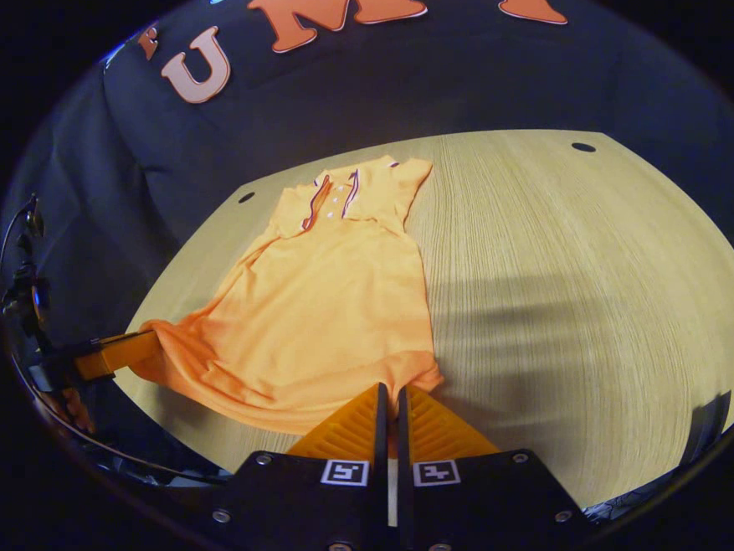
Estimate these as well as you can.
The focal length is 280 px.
What's the camera's distance to point 304,463 in cm? Roughly is fine. Answer: 7 cm
Now find how far point 297,427 is from point 422,128. I need it in cm. Roughly is fine. Answer: 69 cm
Quick one: depth of point 428,105 in cm? Roughly is fine. Answer: 50 cm
Would you say point 422,128 or point 194,395 is farther from the camera? Answer: point 422,128
I want to know how far point 469,445 is from point 348,233. I need it in cm. Roughly is fine. Answer: 31 cm
Find the distance between point 469,445 and the camera. I need it in cm. Roughly is fine. Answer: 8 cm
Of point 297,427 and point 348,233, which one is farther from the camera? Answer: point 348,233
